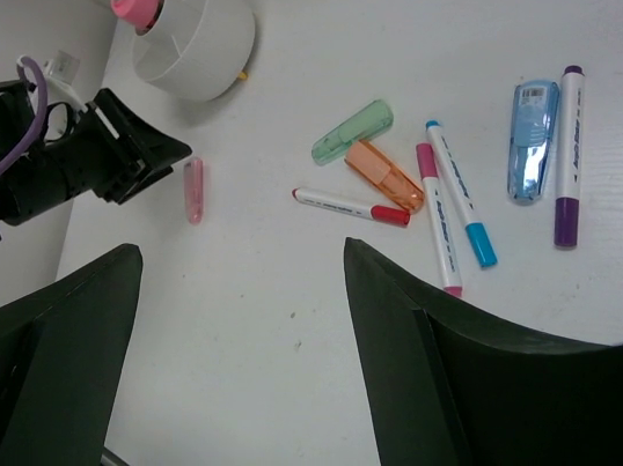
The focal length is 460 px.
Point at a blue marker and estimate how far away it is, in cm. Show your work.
Position in the image: (449, 170)
Edge pixels: (429, 121), (490, 265)
Apparent span = √((490 - 429)² + (265 - 121)²) = 156 px
Real span ≈ 12.3 cm
Depth = focal length × real span / apparent span = 460 × 12.3 / 156 = 36.3 cm
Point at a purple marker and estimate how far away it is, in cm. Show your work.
Position in the image: (573, 79)
Edge pixels: (564, 247), (573, 66)
Apparent span = √((573 - 564)² + (247 - 66)²) = 181 px
Real span ≈ 12.3 cm
Depth = focal length × real span / apparent span = 460 × 12.3 / 181 = 31.3 cm
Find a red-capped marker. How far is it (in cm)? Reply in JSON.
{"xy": [319, 199], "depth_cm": 42.8}
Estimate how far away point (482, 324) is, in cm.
7.8
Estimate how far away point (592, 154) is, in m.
0.29
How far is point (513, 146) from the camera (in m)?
0.32
